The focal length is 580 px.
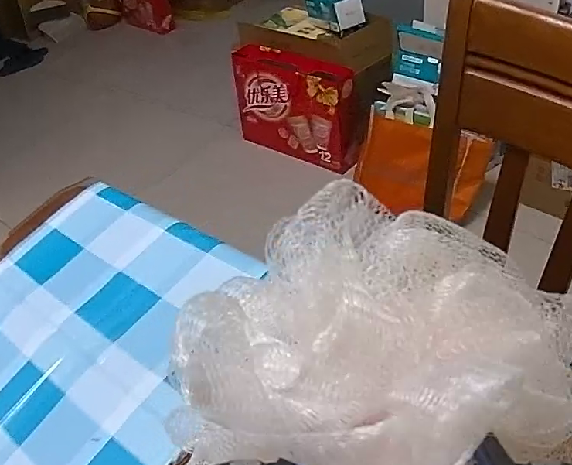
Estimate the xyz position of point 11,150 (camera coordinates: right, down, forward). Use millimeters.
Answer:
(-1168, -365, 2223)

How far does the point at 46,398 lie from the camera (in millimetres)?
398

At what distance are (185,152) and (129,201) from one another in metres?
1.463

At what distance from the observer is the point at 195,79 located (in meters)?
2.400

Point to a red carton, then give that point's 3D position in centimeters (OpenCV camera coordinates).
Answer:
(293, 107), at (1.4, -37.8, 173.2)

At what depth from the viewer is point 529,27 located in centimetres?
51.7

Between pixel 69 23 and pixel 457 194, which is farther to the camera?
pixel 69 23

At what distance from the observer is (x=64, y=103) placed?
244.4 centimetres

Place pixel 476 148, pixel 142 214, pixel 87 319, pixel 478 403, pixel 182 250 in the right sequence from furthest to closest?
pixel 476 148 → pixel 142 214 → pixel 182 250 → pixel 87 319 → pixel 478 403

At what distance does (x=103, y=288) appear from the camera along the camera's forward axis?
0.471 metres

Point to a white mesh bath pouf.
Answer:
(389, 340)

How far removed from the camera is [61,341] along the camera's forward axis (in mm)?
436

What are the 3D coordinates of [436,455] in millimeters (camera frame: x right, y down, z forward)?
(31, 47, 112)

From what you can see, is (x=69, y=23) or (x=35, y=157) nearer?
(x=35, y=157)

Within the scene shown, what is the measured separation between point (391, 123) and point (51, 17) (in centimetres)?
270.3

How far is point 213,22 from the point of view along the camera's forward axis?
2858 mm

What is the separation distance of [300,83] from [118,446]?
1.431 meters

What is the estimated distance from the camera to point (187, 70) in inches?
97.67

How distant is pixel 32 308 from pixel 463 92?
1.565ft
